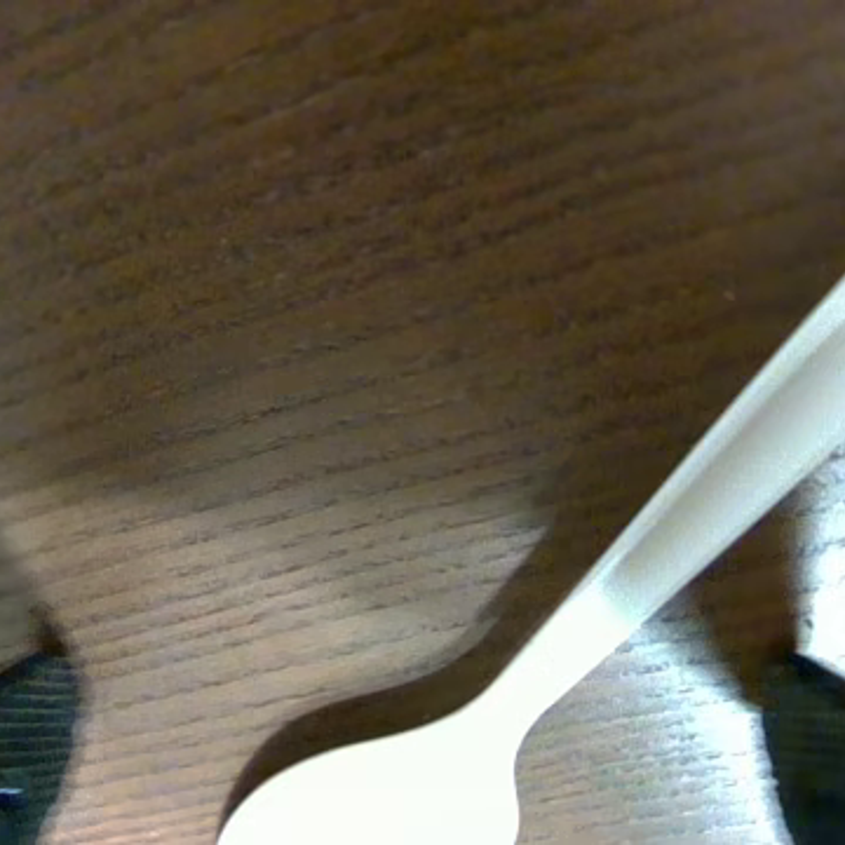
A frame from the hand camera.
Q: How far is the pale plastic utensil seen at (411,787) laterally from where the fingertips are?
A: Right 0.1 cm
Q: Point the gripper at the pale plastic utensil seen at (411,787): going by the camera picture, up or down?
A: Down
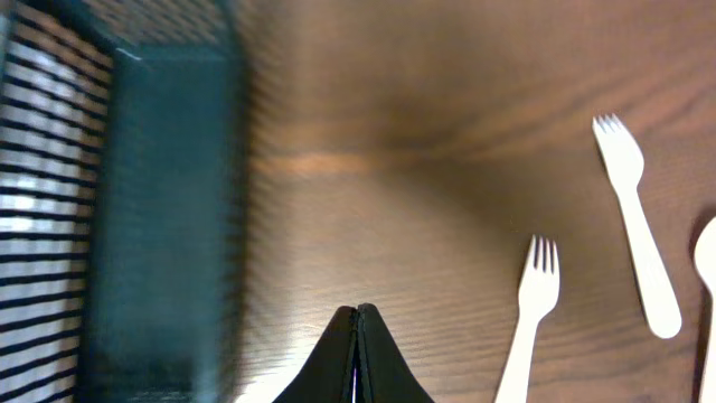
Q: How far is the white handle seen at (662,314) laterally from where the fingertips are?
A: Right 21.9 cm
